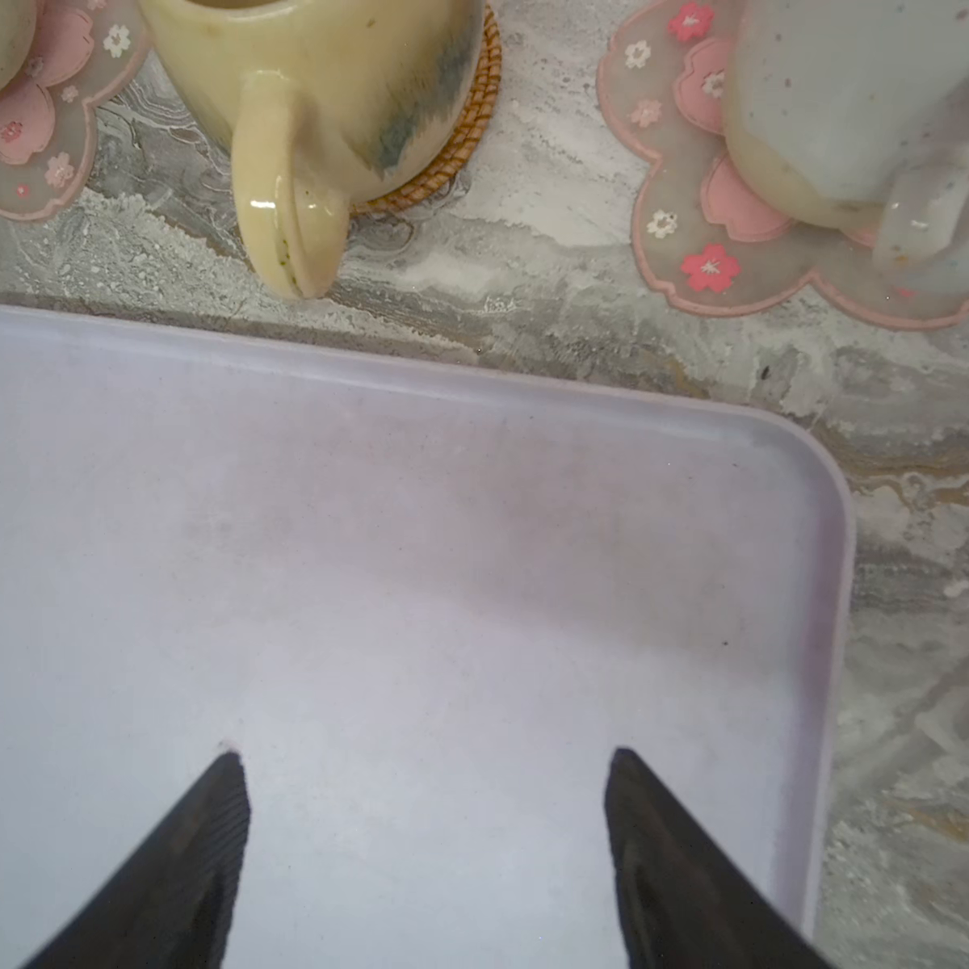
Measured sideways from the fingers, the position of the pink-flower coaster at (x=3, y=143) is 20.1 centimetres left.
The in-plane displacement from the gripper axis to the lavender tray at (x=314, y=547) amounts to 4.1 centimetres left and 2.8 centimetres down.
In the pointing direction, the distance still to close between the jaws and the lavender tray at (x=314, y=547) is 11.2 centimetres.
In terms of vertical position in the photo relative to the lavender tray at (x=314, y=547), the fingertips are further down.
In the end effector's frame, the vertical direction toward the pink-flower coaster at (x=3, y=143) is up.
